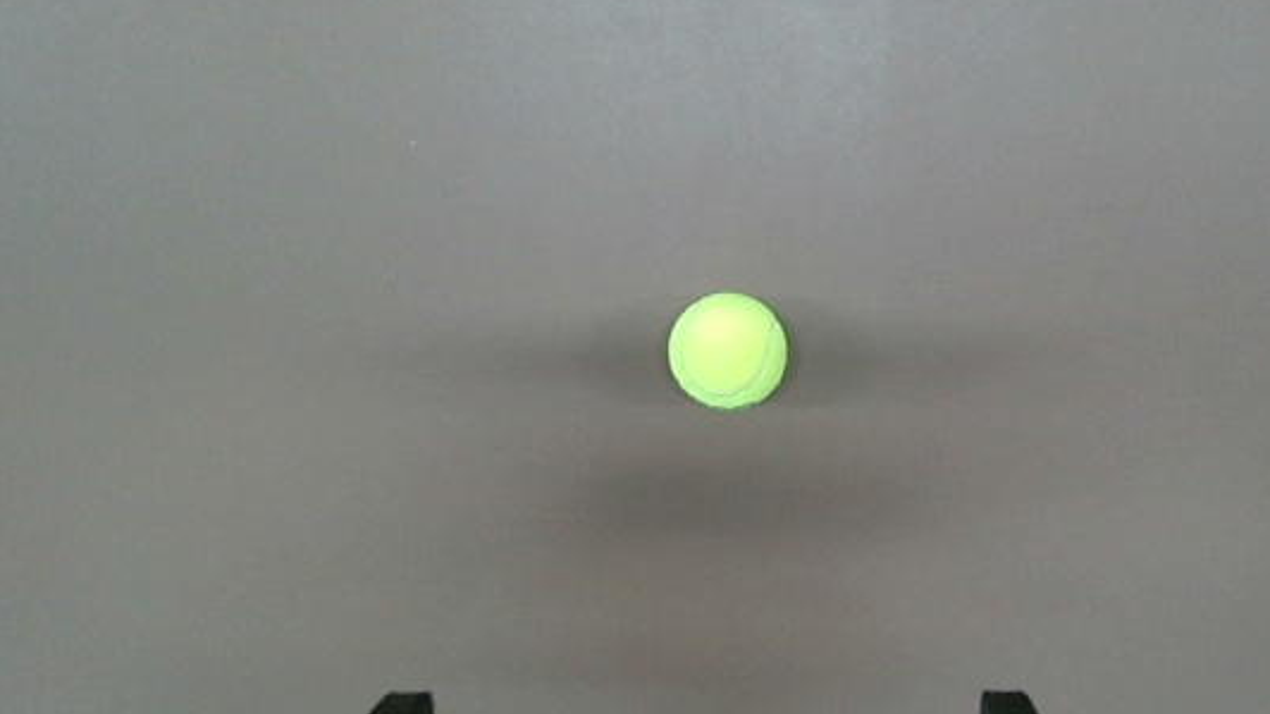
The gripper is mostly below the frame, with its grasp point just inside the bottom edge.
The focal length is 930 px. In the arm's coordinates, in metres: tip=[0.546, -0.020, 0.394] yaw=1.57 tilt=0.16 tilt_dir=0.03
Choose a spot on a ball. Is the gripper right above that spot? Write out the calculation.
Ball: pixel (726, 349)
Spot straight below the gripper: (744, 328)
Gap right in the image ≈ -0.009 m
Gap up in the image ≈ -0.010 m
Image right, in the arm's axes = (cos(yaw), sin(yaw)) = (cos(1.57), sin(1.57)) = (0.001, 1.000)
Image up, in the arm's axes = (-sin(yaw), cos(yaw)) = (-1.000, 0.001)
Move = gap right · image right + gap up · image up = -0.009 · (0.001, 1.000) + (-0.010) · (-1.000, 0.001) = (0.010, -0.009) m
Target = tip + move = (0.546, -0.020) + (0.010, -0.009) = (0.556, -0.029) m
Length of the move = √(0.010² + (-0.009)²) = 0.013 m
Lined up (within 0.02 m)? 0.013 < 0.02, so yes
